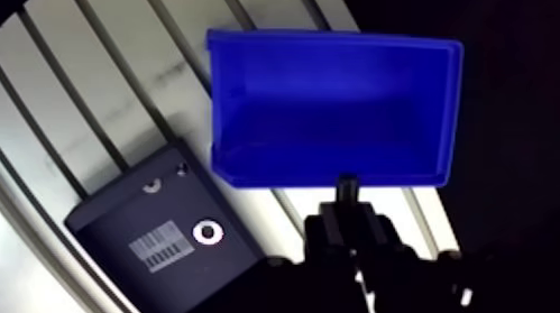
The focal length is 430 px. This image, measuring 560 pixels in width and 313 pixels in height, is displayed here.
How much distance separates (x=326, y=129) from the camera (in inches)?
13.53

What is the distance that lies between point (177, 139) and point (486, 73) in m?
1.274

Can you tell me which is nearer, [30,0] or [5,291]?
[30,0]

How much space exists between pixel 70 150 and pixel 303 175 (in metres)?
0.202

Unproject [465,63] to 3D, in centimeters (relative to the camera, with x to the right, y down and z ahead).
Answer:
(60.5, -30.9, 129.5)

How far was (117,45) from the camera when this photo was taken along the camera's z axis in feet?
1.037

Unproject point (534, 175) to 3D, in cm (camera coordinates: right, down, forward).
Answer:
(98.4, 6.3, 145.3)

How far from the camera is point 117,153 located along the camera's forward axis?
0.350m

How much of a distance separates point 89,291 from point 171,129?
19.5cm

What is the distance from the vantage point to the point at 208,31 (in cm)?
27.8

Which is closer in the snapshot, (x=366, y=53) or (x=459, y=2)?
(x=366, y=53)

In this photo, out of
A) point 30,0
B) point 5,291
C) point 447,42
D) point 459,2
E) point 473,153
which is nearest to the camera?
point 447,42

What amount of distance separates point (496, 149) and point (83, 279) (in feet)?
4.640

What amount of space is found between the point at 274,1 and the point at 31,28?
0.666 ft

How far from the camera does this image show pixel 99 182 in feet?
1.153

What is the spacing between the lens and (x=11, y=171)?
1.132 feet

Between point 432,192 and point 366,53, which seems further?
point 432,192

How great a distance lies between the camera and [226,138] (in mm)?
315

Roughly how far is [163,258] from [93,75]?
0.566 feet

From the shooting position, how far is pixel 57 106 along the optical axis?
32.7 centimetres

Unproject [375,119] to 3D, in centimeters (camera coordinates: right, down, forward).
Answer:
(7.8, -3.0, 34.5)

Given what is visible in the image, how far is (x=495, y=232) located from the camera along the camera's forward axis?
1514mm

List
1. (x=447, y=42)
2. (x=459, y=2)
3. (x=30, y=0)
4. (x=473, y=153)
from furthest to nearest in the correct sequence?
(x=473, y=153) > (x=459, y=2) > (x=30, y=0) > (x=447, y=42)
